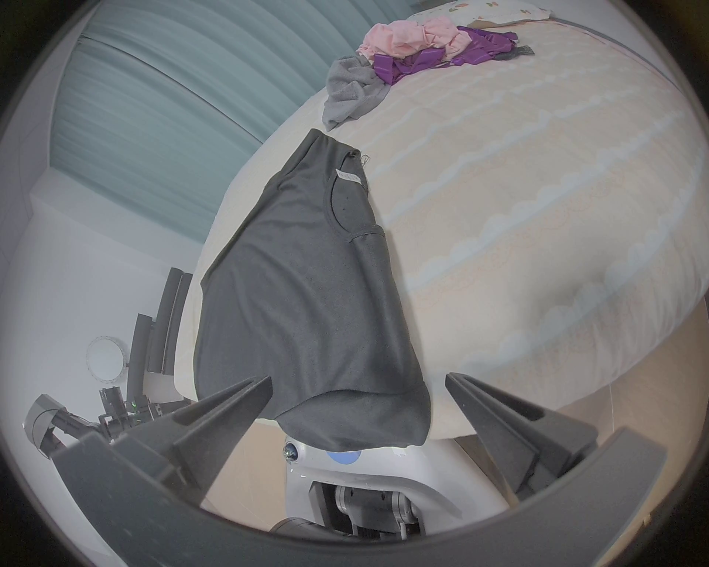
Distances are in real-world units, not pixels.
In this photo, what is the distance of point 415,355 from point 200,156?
2145 millimetres

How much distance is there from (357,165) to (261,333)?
26.7cm

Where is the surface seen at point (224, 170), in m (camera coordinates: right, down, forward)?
(-1.209, -1.040, 1.402)

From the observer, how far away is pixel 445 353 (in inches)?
4.73

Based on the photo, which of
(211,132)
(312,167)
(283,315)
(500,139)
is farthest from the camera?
(211,132)

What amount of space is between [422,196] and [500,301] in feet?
0.388

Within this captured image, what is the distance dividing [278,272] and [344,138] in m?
0.272

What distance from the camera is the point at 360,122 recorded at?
0.302m

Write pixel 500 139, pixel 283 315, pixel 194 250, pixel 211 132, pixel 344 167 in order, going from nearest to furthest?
pixel 500 139, pixel 283 315, pixel 344 167, pixel 211 132, pixel 194 250

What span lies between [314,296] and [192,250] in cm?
278.6

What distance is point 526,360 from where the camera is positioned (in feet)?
0.295

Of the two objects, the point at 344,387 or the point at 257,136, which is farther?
the point at 257,136

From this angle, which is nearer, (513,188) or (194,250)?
(513,188)

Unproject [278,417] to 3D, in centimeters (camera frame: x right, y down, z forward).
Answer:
(-8.8, 15.4, 18.4)

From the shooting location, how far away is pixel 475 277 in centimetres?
12.2

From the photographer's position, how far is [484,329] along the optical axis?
10.9 cm

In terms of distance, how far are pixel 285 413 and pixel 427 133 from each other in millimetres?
369

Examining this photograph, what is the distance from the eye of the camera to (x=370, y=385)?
13.9cm

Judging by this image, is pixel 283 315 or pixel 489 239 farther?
pixel 283 315

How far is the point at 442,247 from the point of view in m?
0.144

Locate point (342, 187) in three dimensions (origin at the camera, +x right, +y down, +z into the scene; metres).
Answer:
(-0.016, -0.126, 0.239)

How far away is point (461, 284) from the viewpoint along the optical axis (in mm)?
127

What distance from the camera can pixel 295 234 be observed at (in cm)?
27.1
